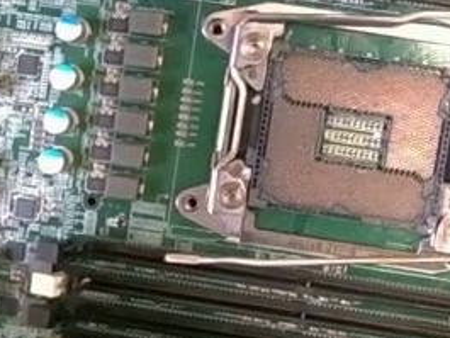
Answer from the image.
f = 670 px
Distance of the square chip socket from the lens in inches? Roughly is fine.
8 inches
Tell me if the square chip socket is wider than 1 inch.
Yes
